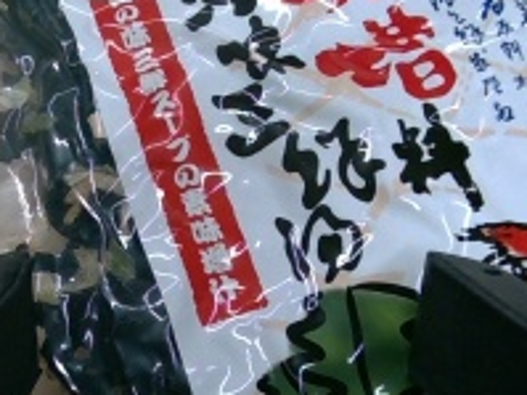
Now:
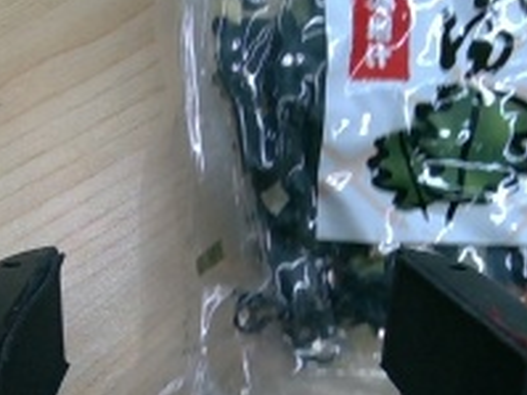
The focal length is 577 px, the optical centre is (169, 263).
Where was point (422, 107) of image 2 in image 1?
moved
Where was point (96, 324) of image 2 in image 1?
out of view
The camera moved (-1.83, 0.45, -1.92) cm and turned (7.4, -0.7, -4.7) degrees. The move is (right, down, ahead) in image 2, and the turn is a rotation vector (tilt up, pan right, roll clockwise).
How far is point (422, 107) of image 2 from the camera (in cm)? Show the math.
In image 1: it moved, so can't triangulate
Estimated depth ≈ 12.4 cm
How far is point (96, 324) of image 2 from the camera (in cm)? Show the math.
In image 1: out of view, so can't triangulate
Estimated depth ≈ 14.0 cm
